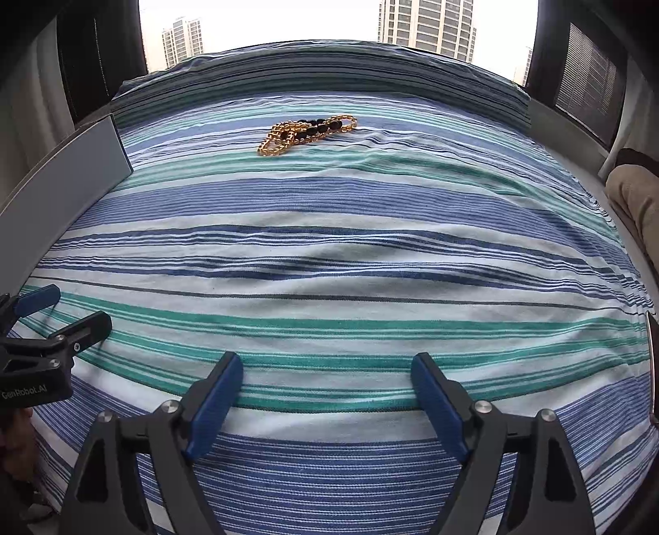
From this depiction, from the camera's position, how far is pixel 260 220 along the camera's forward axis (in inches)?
6.83

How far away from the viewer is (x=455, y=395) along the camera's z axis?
0.077 meters

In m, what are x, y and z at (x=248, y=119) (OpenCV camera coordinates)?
(-0.123, -0.260, 0.322)

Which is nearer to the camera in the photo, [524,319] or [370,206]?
[524,319]

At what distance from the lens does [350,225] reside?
0.560 ft

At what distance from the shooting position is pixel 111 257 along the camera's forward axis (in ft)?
0.520

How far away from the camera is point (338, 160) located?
226 mm

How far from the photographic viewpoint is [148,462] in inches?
3.06

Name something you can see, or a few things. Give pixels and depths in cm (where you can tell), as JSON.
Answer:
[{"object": "jewelry", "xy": [307, 131], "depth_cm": 25.1}, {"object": "beige cushion", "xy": [634, 193]}]

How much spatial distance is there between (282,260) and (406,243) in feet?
0.264

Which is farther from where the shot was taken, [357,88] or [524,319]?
[357,88]

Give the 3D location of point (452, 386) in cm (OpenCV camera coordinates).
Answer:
(4.8, 3.9, 8.3)

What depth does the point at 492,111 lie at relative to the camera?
40.6 centimetres

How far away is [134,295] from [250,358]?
10.1cm

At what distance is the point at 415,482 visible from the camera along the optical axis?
0.080m

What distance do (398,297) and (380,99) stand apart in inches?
17.75

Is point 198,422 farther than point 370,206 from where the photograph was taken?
No

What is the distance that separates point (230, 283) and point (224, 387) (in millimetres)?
70
